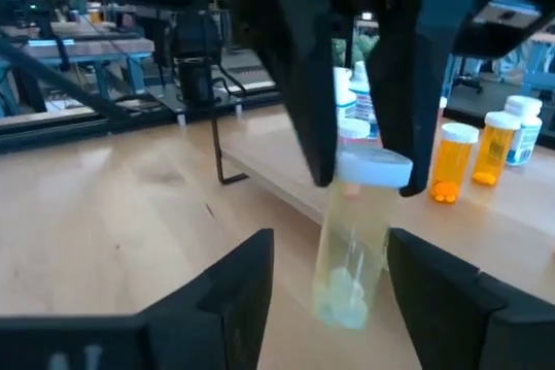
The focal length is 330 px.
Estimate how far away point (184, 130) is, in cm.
54.4
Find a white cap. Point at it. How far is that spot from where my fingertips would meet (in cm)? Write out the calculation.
Where the fingertips would meet: pixel (338, 239), depth ≈ 10.9 cm
White cap: pixel (372, 165), depth ≈ 9.9 cm
Ahead = object depth − fingertip depth = 9.9 − 10.9 = -1.0 cm
Right of the fingertips ≈ 0.9 cm
Down from the fingertips ≈ -2.4 cm
Straight-line distance = √(ahead² + right² + down²) = √((-1.0)² + 0.9² + (-2.4)²) = 2.8 cm
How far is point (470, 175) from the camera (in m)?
0.311
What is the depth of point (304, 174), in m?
0.311
